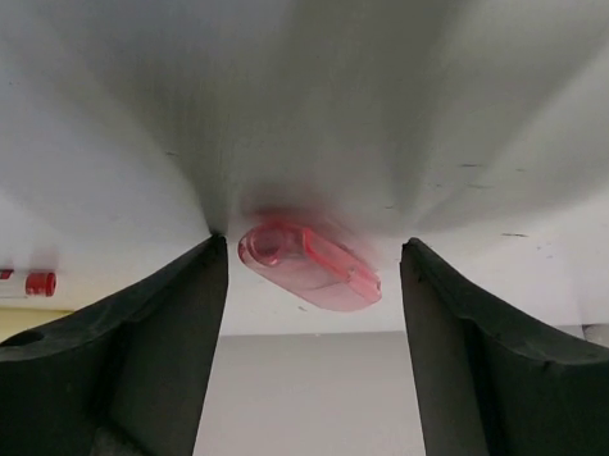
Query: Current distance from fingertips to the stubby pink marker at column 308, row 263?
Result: 1.2 centimetres.
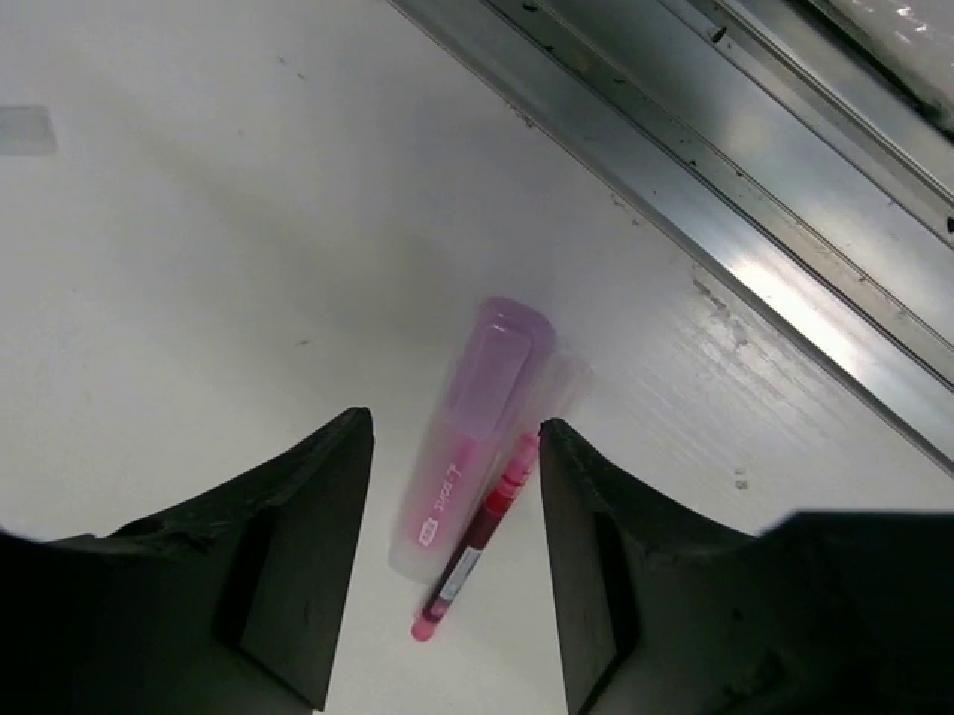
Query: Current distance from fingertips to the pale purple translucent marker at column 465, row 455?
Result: 5.5 centimetres.
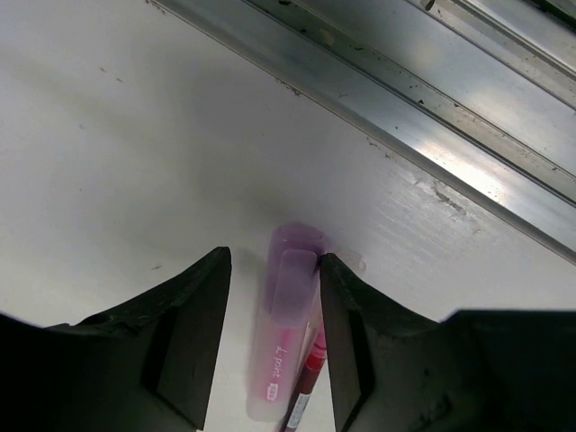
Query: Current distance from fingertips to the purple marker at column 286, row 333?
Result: 3.8 centimetres.
